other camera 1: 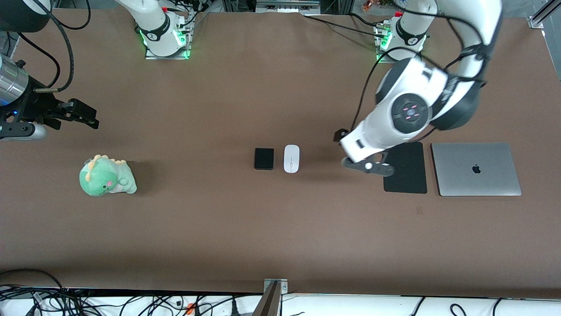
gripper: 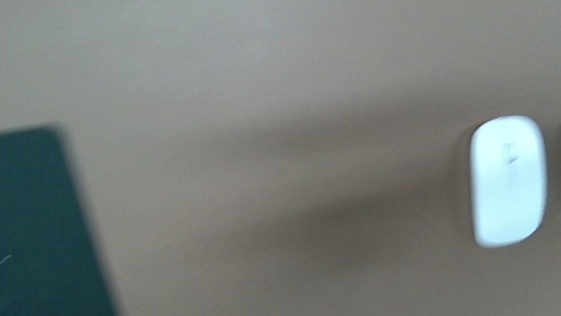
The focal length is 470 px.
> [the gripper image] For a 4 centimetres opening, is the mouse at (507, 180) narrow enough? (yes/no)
No.
